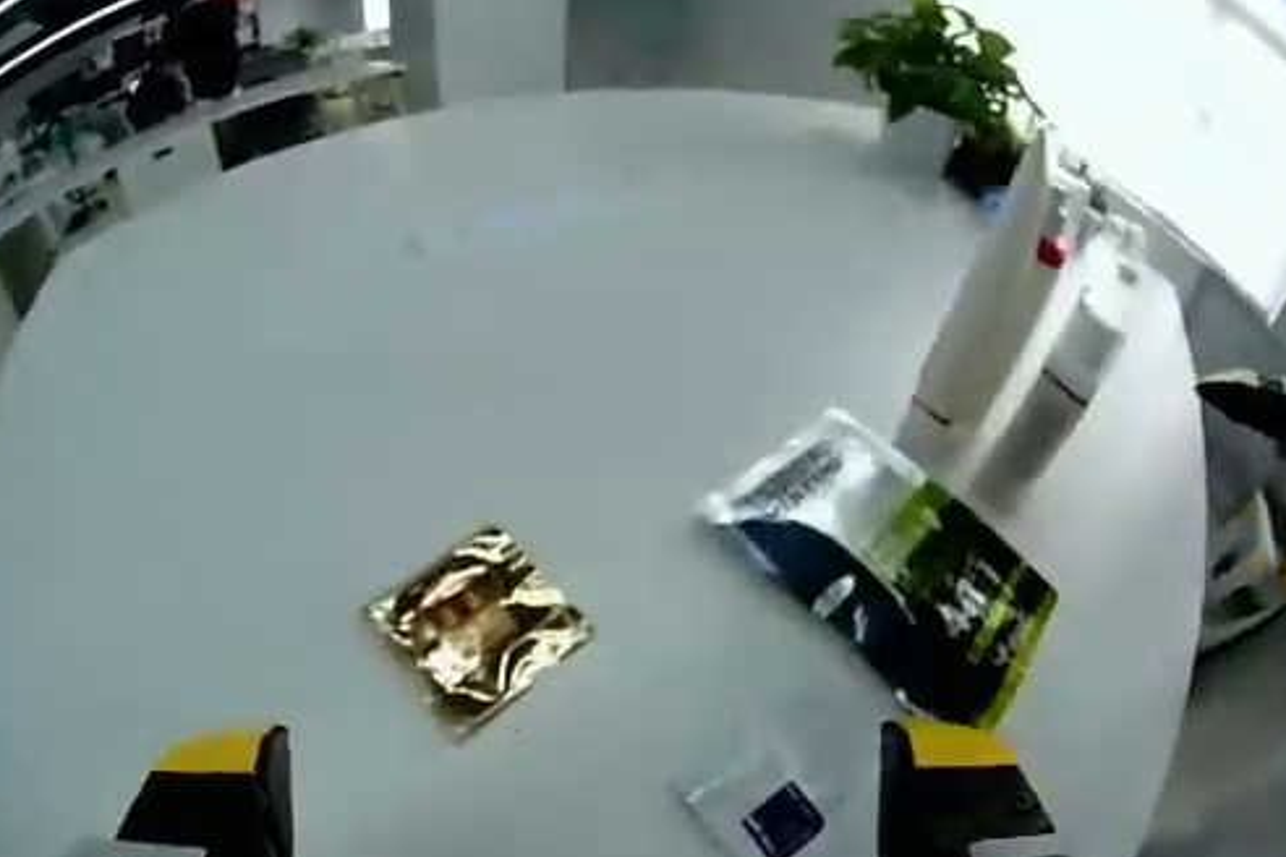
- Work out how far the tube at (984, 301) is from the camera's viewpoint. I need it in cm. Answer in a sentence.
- From where the picture was taken, the tube at (984, 301) is about 17.3 cm away.
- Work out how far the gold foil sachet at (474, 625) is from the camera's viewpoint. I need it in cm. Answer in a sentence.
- From where the picture was taken, the gold foil sachet at (474, 625) is about 19.3 cm away.
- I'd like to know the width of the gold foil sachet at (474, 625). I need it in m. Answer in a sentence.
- In reality, the gold foil sachet at (474, 625) is 0.057 m wide.
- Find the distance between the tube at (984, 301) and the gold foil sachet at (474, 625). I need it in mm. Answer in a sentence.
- Between the tube at (984, 301) and the gold foil sachet at (474, 625), the distance is 244 mm.
